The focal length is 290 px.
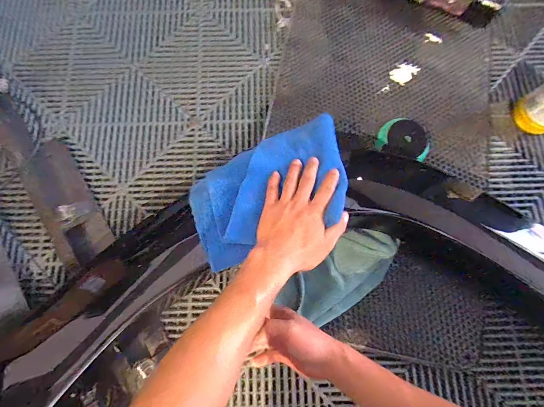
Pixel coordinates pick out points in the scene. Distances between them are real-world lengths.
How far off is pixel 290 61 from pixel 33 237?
0.62 m

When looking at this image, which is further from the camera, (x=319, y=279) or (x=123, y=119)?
(x=123, y=119)

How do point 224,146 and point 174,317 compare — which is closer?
point 174,317

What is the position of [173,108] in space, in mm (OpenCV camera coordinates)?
(-206, -199, 604)

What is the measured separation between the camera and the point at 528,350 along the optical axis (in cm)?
48.2

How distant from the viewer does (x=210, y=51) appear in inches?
25.27

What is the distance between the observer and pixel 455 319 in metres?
0.49

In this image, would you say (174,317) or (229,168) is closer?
(229,168)

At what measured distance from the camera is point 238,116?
23.75 inches

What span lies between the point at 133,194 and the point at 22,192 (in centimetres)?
21.3

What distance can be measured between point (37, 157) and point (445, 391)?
855 millimetres

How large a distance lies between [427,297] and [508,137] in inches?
14.16

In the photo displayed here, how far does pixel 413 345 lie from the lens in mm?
494

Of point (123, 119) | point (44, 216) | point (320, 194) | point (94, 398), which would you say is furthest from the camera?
point (123, 119)

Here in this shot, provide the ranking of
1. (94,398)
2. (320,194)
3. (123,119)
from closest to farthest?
(320,194), (94,398), (123,119)

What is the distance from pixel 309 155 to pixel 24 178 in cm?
54.8

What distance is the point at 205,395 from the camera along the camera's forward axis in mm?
281

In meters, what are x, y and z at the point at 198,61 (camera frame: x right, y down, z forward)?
(-0.162, -0.313, 0.636)

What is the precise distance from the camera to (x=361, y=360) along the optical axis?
361 mm

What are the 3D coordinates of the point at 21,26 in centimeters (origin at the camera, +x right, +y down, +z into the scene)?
(-55.4, -39.2, 64.1)

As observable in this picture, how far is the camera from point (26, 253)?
529 millimetres

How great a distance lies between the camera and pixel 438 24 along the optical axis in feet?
2.06

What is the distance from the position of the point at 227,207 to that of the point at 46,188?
397mm
